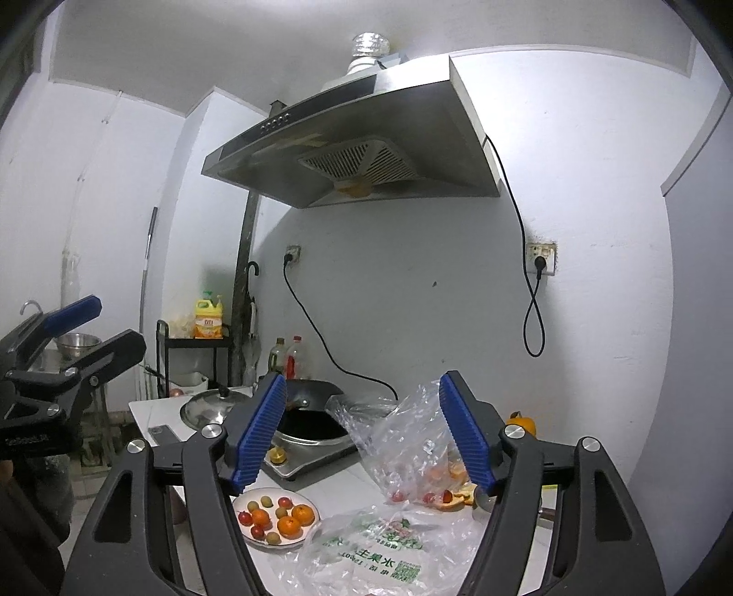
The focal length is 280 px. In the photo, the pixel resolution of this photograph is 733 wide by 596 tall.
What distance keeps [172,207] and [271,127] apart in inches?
37.08

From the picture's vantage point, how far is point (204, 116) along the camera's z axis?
1134 mm

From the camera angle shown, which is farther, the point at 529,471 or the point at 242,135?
the point at 242,135

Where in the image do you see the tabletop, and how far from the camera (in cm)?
(330,497), 53.3 cm

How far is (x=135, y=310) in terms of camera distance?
1.249 m

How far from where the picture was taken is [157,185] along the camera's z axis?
133.0 cm

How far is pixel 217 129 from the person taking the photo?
1214mm

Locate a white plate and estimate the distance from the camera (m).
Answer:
(241,504), 0.420 m

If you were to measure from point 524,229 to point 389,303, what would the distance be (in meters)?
0.507

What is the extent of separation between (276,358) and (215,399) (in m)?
0.349

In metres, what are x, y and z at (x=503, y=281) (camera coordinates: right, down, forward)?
(0.413, -0.055, 0.751)

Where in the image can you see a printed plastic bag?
(380,554)

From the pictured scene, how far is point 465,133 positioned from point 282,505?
857 millimetres

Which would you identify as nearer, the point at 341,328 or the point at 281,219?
the point at 341,328

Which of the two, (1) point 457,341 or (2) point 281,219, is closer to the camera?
(1) point 457,341

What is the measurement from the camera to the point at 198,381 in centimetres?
126.0

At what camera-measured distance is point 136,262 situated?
1.264m

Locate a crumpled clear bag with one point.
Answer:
[403,440]

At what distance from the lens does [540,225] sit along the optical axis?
2.266 ft

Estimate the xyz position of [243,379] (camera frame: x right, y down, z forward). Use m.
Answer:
(-0.606, 0.405, 1.315)

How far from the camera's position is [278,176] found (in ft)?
3.021
